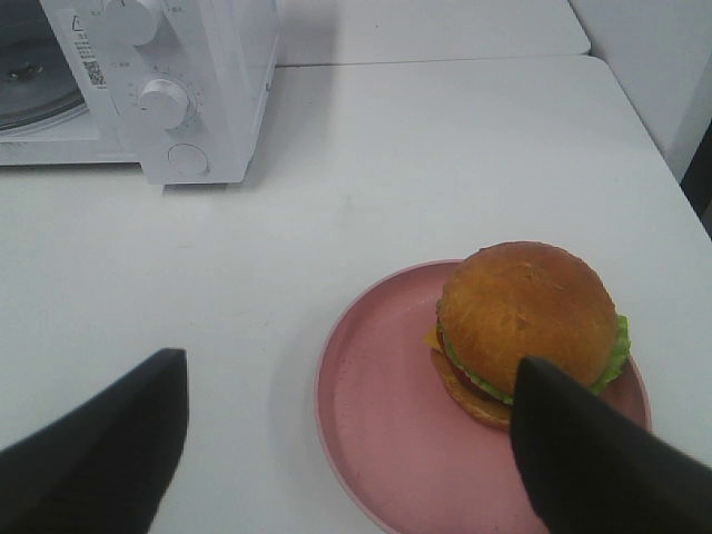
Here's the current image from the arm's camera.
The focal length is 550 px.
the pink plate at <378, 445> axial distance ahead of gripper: 17.8 cm
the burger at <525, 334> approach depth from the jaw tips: 15.6 cm
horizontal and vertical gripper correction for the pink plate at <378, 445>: Right: 1.8 cm, down: 16.6 cm
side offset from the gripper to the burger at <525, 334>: Right: 9.3 cm
